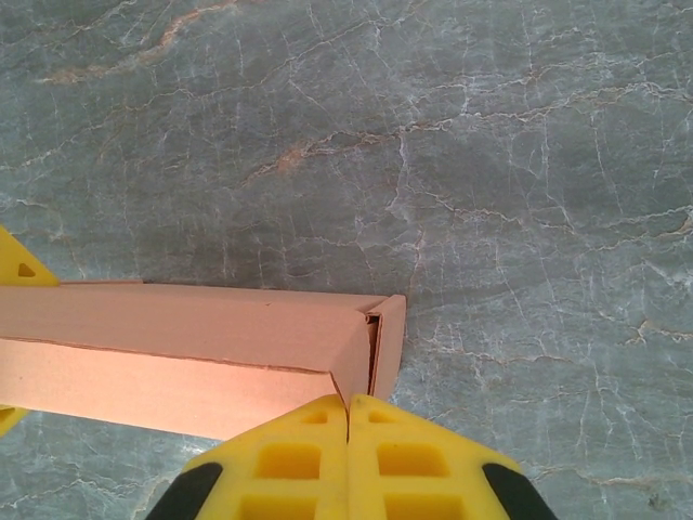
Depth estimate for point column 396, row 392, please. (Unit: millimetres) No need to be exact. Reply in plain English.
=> In camera coordinates, point column 396, row 392 has a depth of 214 millimeters.
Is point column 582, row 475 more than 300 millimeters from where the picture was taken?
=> no
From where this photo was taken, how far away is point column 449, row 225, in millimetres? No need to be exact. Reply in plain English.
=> Point column 449, row 225 lies at roughly 214 millimeters from the camera.
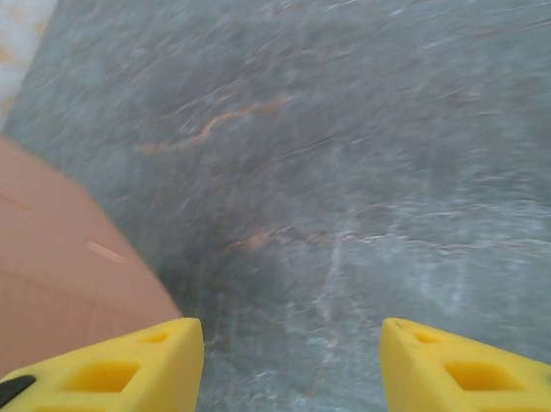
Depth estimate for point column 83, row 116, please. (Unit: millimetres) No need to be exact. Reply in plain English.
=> In camera coordinates, point column 83, row 116 has a depth of 453 millimeters.
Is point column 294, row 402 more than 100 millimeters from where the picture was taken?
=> yes
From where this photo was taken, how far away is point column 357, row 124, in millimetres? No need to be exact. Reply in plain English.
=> Point column 357, row 124 lies at roughly 240 millimeters from the camera.
